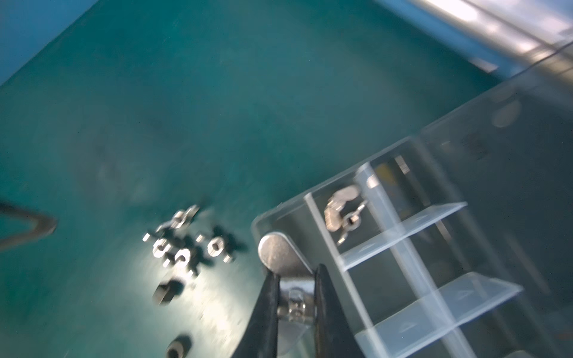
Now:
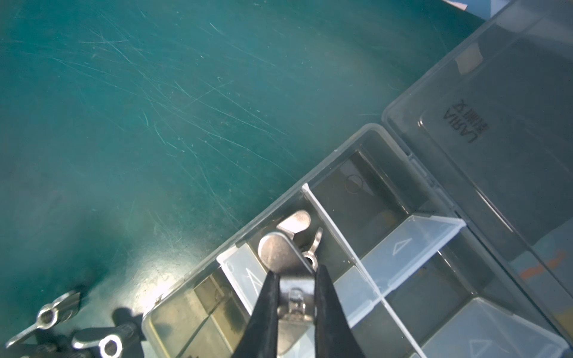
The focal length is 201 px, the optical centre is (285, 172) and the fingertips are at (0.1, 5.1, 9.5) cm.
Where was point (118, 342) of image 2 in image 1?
[220, 244]
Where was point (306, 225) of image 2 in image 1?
[356, 194]
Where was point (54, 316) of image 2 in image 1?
[182, 221]
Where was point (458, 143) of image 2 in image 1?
[469, 159]
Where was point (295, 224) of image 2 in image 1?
[348, 192]
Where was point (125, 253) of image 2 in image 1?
[226, 192]
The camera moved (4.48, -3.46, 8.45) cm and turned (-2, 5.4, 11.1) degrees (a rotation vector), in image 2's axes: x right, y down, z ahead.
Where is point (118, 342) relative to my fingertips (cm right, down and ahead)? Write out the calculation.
Same point in image 1: (220, 244)
Lens distortion: small
Corrected for the turn = (220, 244) rotated by (2, -5.4, -11.1) degrees = (214, 252)
Disparity in x = 214 - 118 = 96 px
Pixels from centre = 214 - 285 = -71 px
Depth = (focal length * move right - pixels from centre * move ahead) / disparity = (201 * 4.48 - (-71) * 8.45) / 96 = (900.48 - (-599.95)) / 96 = 1500.43 / 96 = 15.6 cm
Right of the camera ~ -13.0 cm
Down from the camera ~ 12.4 cm
Offset = (right, down, depth) - fingertips = (-13.0, 12.4, 15.6) - (0.1, 5.1, 9.5) = (-13.1, 7.3, 6.1) cm
Between the fingers? no
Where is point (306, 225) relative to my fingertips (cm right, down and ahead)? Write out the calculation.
Same point in image 1: (356, 194)
Lens distortion: small
Corrected for the turn = (356, 194) rotated by (2, -5.4, -11.1) degrees = (337, 175)
Disparity in y = 175 - 225 = -50 px
Pixels from centre = 175 - 172 = 3 px
Depth = (focal length * move down - pixels from centre * move ahead) / disparity = (201 * (-3.46) - 3 * 8.45) / (-50) = (-695.46 - 25.35) / (-50) = -720.81 / (-50) = 14.4 cm
Right of the camera ~ 1.5 cm
Down from the camera ~ 3.6 cm
Offset = (right, down, depth) - fingertips = (1.5, 3.6, 14.4) - (0.1, 5.1, 9.5) = (1.4, -1.5, 4.9) cm
Between the fingers? no
